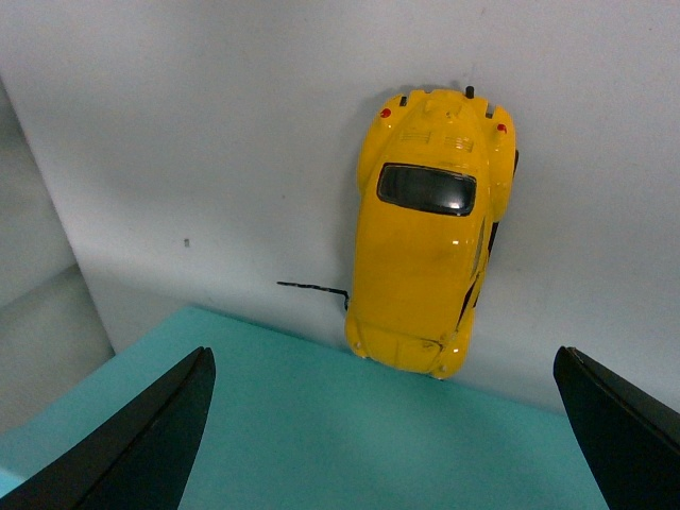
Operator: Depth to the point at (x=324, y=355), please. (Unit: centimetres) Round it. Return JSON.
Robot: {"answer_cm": 20}
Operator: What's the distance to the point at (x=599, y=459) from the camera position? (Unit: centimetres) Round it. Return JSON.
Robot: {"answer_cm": 8}
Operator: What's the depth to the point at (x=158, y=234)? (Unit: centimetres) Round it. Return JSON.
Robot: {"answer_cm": 21}
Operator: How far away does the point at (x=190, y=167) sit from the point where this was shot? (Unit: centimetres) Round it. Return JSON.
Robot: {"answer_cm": 18}
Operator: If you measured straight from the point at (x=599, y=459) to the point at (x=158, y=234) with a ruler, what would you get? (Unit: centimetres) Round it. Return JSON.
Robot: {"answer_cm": 19}
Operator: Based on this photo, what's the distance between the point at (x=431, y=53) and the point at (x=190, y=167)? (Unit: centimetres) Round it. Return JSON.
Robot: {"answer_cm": 11}
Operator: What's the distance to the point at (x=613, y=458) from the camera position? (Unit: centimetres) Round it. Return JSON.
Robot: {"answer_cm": 8}
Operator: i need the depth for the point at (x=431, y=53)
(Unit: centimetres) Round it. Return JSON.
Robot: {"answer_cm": 13}
